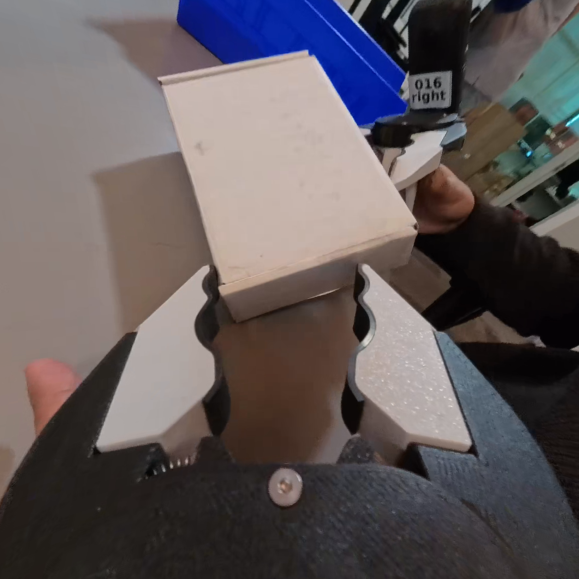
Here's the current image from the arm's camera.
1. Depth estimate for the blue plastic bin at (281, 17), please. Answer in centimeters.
Its depth is about 30.2 cm.
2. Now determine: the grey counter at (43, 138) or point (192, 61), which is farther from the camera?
Farther: point (192, 61)
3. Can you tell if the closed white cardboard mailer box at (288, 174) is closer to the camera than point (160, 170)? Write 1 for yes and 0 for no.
1
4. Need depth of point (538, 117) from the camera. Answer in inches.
Somewhere near 171.6 in.
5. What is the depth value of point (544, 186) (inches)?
The camera is 157.0 in from point (544, 186).
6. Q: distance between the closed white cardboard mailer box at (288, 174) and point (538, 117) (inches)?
That's roughly 244.6 in.
